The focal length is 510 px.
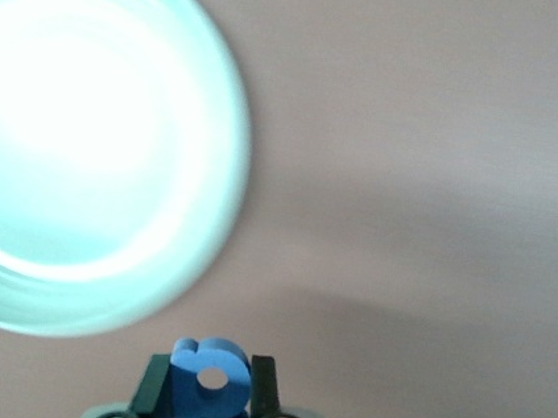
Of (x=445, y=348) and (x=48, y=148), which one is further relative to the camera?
(x=445, y=348)

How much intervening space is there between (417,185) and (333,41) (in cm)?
8.8

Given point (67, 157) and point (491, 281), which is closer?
point (67, 157)

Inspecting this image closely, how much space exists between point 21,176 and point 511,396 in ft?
0.977

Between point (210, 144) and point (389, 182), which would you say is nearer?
point (210, 144)

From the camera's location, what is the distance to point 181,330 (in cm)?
28.4

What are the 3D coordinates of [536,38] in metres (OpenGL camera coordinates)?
(0.133, 0.088, -0.272)

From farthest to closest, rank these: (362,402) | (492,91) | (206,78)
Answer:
(362,402)
(492,91)
(206,78)

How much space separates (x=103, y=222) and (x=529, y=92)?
0.771 ft

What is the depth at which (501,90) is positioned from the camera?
10.83 inches

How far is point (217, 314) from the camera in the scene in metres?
0.284

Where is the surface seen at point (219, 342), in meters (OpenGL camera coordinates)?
(-0.018, -0.040, -0.153)

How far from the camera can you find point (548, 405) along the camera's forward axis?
30.0 cm

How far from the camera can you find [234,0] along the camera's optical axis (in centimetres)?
26.2

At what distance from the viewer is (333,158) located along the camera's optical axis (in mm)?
275

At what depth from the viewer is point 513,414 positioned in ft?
0.984

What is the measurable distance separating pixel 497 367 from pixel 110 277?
0.221 metres

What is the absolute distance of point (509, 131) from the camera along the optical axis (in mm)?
278

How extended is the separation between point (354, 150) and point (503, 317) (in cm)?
12.5

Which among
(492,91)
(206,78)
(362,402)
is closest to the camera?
(206,78)

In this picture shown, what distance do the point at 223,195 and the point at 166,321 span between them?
0.273 feet

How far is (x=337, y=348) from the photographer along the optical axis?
0.951 ft

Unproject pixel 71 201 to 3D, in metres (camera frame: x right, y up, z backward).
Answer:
(-0.111, 0.004, -0.266)
